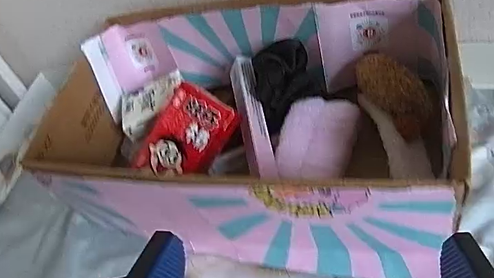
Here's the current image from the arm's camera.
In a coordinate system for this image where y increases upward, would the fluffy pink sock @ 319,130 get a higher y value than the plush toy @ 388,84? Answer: No
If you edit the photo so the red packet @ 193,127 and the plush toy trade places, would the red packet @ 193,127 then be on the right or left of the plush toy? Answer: Right
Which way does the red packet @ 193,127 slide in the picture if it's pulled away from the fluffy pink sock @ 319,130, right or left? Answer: Left
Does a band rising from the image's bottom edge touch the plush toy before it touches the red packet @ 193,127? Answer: No
